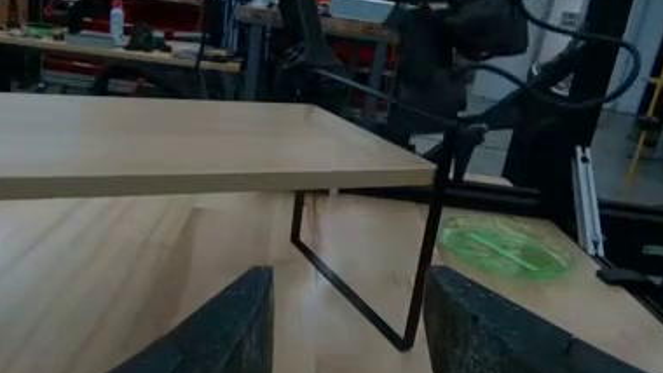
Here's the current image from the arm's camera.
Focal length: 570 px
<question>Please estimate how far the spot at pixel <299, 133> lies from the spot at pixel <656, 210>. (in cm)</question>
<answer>approximately 65.8cm</answer>
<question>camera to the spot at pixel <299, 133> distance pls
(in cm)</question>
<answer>approximately 42.4cm</answer>
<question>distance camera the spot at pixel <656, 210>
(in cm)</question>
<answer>approximately 84.4cm</answer>
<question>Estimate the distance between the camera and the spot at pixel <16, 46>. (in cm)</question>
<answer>approximately 286.6cm</answer>
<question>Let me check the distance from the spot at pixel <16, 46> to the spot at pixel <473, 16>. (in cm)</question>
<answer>approximately 295.5cm</answer>
